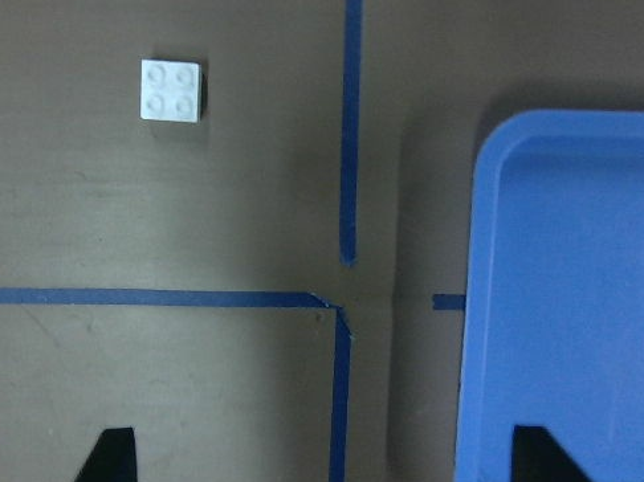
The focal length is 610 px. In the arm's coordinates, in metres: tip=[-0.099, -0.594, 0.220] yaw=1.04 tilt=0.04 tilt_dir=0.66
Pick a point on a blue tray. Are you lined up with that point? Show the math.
Blue tray: pixel (583, 323)
Where the gripper would land: (288, 260)
Gap right in the image ≈ 0.188 m
Gap up in the image ≈ -0.046 m
Image right, in the arm's axes = (cos(yaw), sin(yaw)) = (cos(1.04), sin(1.04)) = (0.506, 0.862)
Image up, in the arm's axes = (-sin(yaw), cos(yaw)) = (-0.862, 0.506)
Move = gap right · image right + gap up · image up = 0.188 · (0.506, 0.862) + (-0.046) · (-0.862, 0.506) = (0.135, 0.139) m
New position = tip + move = (-0.099, -0.594) + (0.135, 0.139) = (0.036, -0.455) m
Distance to move = √(0.135² + 0.139²) = 0.194 m
Lined up (within 0.02 m)? 0.194 ≥ 0.02, so no
